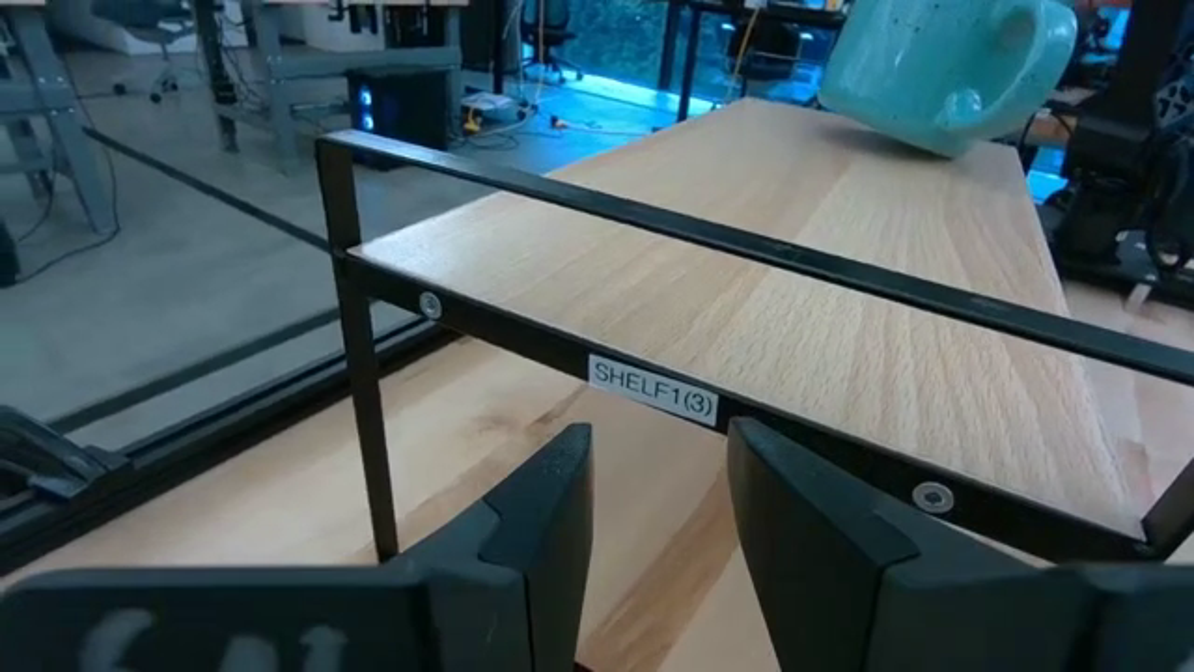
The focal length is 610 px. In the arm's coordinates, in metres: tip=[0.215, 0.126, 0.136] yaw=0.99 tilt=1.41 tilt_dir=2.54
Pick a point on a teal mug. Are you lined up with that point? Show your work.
Teal mug: pixel (946, 66)
Spot straight below the gripper: (655, 463)
Gap right in the image: about 0.159 m
Gap up in the image: about 0.248 m
Image right, in the arm's axes = (cos(yaw), sin(yaw)) = (cos(0.99), sin(0.99)) = (0.549, 0.836)
Image up, in the arm's axes = (-sin(yaw), cos(yaw)) = (-0.836, 0.549)
Move = gap right * image right + gap up * image up = 0.159 * (0.549, 0.836) + 0.248 * (-0.836, 0.549) = (-0.120, 0.269) m
Target = tip + move = (0.215, 0.126) + (-0.120, 0.269) = (0.095, 0.395) m
Length of the move = sqrt((-0.120)^2 + 0.269^2) = 0.295 m
Lined up (within 0.02 m)? 0.295 >= 0.02, so no
